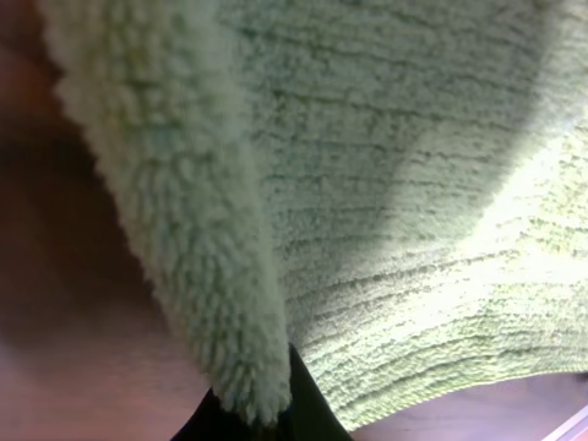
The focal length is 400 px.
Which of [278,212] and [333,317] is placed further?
[333,317]

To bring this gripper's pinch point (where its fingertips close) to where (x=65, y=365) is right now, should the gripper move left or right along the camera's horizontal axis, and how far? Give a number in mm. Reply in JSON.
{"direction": "left", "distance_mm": 38}

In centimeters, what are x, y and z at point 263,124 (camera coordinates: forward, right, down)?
(6.7, -0.5, -1.6)

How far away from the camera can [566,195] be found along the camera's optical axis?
0.407 ft

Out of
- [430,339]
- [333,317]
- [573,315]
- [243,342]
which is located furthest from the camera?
[573,315]

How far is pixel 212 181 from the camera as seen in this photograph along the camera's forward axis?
6.5 centimetres

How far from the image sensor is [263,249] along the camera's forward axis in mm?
79

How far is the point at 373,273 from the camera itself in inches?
4.04

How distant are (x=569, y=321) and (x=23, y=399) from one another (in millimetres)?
191

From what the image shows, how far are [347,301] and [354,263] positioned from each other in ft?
0.038

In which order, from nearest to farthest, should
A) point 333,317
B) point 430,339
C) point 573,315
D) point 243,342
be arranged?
point 243,342 < point 333,317 < point 430,339 < point 573,315

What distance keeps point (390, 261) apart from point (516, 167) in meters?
0.042

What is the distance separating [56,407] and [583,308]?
0.619 feet

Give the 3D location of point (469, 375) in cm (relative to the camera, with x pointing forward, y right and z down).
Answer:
(15.4, 6.6, 5.8)

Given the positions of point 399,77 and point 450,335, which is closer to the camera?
point 399,77

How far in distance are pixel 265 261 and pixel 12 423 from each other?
0.213 ft

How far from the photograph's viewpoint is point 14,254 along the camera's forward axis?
0.058 m

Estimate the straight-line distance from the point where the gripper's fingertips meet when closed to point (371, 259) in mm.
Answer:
37

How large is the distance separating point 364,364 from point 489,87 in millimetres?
81

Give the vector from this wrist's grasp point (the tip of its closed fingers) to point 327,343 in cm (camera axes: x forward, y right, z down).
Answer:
(1.2, 1.8, -0.1)

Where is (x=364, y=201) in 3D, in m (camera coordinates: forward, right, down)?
(0.089, 0.015, -0.004)

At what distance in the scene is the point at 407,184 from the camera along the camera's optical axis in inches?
3.62

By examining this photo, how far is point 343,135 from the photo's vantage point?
76 millimetres

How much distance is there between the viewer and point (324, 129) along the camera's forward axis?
7.4 centimetres

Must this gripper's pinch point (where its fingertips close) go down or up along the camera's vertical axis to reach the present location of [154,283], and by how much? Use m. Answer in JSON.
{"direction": "up", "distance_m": 0.022}

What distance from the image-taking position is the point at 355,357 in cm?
11.6

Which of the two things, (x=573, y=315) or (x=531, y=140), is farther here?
(x=573, y=315)
